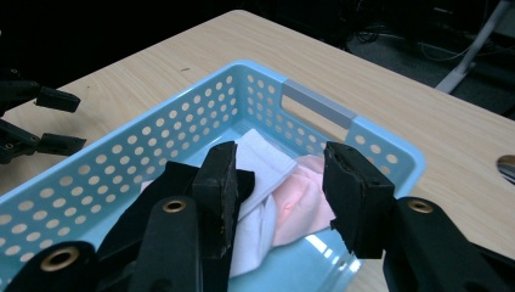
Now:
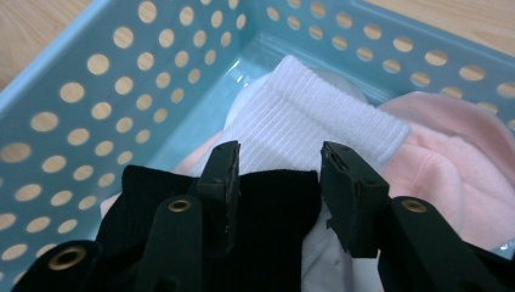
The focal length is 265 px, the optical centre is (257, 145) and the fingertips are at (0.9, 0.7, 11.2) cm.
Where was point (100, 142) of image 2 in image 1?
[157, 148]
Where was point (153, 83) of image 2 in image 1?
[188, 128]
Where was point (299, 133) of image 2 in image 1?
[252, 162]
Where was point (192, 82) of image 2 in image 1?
[204, 134]
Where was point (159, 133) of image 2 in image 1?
[182, 154]
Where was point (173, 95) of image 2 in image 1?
[194, 137]
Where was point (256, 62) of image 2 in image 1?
[238, 132]
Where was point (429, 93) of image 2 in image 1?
[313, 155]
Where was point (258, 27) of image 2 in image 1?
[242, 115]
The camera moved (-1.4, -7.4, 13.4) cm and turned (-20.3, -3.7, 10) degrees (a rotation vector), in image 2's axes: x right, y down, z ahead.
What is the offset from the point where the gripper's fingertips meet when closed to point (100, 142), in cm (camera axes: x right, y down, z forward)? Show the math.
Match in image 1: (157, 148)
Lens distortion: small
Without the rotation = (157, 148) rotated by (20.3, 3.7, -10) degrees = (166, 69)
Shift in y = 69 - 142 = -73 px
Pixels from centre = 69 - 145 = -76 px
Depth = (focal length * move down - pixels from centre * move ahead) / shift = (265 * (-7.4) - (-76) * 13.4) / (-73) = (-1961 - (-1018.4)) / (-73) = -942.6 / (-73) = 12.9 cm
Right of the camera = (x - centre x) * depth / focal length = (100 - 257) * 12.9 / 265 = -7.6 cm
Down from the camera = (y - centre y) * depth / focal length = (142 - 145) * 12.9 / 265 = -0.1 cm
From the fingertips = (right, down, depth) - fingertips = (-7.6, -0.1, 12.9) - (0.9, 0.7, 11.2) = (-8.5, -0.8, 1.7) cm
Would the fingertips close on that exact spot? no
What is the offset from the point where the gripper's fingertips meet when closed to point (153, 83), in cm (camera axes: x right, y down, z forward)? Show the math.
Match in image 1: (188, 128)
Lens distortion: small
Without the rotation = (188, 128) rotated by (20.3, 3.7, -10) degrees = (191, 41)
Shift in y = 41 - 83 = -42 px
Pixels from centre = 41 - 145 = -104 px
Depth = (focal length * move down - pixels from centre * move ahead) / shift = (265 * (-7.4) - (-104) * 13.4) / (-42) = (-1961 - (-1393.6)) / (-42) = -567.4 / (-42) = 13.5 cm
Right of the camera = (x - centre x) * depth / focal length = (153 - 257) * 13.5 / 265 = -5.3 cm
Down from the camera = (y - centre y) * depth / focal length = (83 - 145) * 13.5 / 265 = -3.2 cm
From the fingertips = (right, down, depth) - fingertips = (-5.3, -3.2, 13.5) - (0.9, 0.7, 11.2) = (-6.2, -3.9, 2.3) cm
Would the fingertips close on that exact spot? no
